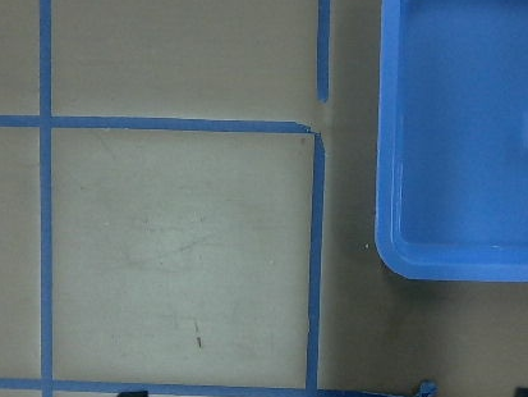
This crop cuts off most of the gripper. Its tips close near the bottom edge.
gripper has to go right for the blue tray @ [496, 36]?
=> yes
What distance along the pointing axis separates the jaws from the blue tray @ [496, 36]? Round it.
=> 14 in
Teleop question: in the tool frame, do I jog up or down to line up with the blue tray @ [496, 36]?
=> up
